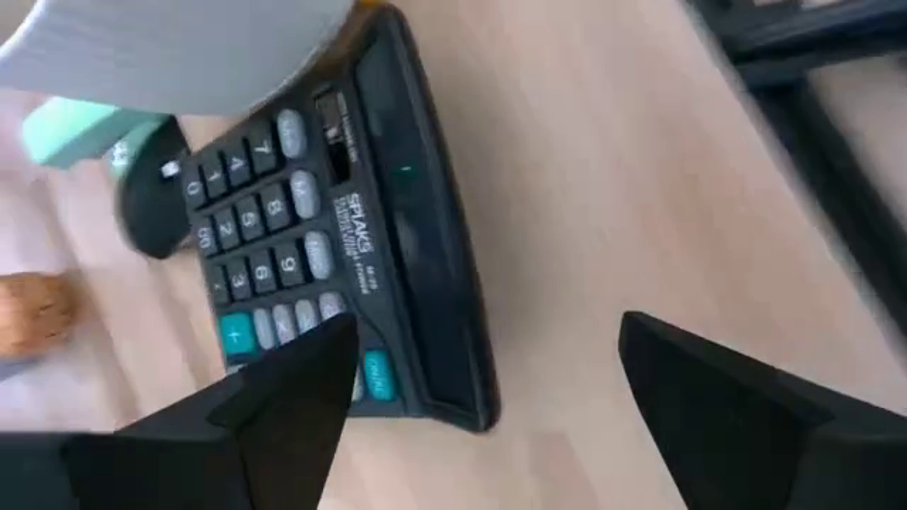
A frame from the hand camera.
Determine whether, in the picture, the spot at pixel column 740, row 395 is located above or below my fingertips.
below
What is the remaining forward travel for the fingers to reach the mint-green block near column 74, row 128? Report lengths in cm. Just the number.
15.9
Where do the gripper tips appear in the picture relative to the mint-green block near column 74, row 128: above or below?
below
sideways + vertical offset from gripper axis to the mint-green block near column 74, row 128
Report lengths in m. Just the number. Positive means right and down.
(-0.214, -0.034)
